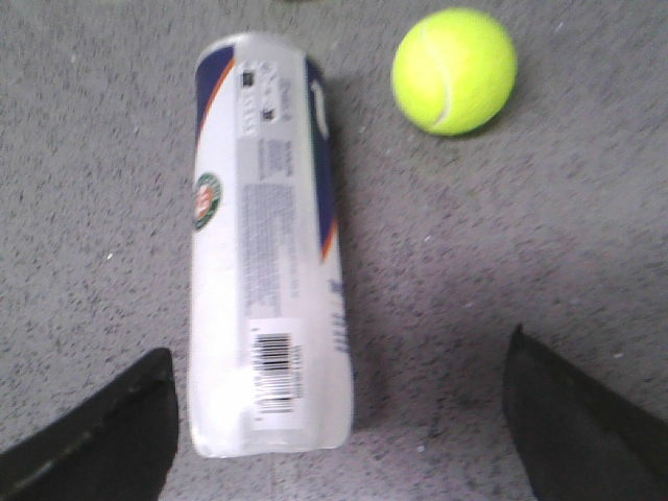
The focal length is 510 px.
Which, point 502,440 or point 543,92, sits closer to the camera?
point 502,440

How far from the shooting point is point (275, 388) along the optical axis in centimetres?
21.1

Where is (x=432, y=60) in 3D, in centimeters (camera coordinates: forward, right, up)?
(26.4, 5.2, 9.1)

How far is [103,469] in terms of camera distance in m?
0.081

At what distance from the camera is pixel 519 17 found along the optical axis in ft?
1.096

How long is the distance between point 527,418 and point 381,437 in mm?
171

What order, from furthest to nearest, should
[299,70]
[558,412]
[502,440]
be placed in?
[299,70] > [502,440] > [558,412]

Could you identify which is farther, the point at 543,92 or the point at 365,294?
the point at 543,92

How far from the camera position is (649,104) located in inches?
11.67

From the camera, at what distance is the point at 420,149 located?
0.313 metres

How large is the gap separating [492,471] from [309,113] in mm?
198

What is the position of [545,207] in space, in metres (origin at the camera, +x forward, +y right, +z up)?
(0.286, 0.119, 0.017)

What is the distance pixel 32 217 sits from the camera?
0.348m

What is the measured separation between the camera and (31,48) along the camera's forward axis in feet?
1.334

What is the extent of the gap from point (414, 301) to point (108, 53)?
29.5cm

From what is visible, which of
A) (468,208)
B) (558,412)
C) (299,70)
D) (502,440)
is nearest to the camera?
(558,412)

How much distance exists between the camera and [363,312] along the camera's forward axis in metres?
0.285

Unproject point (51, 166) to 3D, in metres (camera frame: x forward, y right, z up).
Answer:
(0.361, -0.194, 0.050)

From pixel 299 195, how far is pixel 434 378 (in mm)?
117

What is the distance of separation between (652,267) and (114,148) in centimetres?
33.6

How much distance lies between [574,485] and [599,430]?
0.015 metres

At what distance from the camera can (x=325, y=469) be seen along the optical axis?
26.1 cm

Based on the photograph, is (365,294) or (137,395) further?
(365,294)
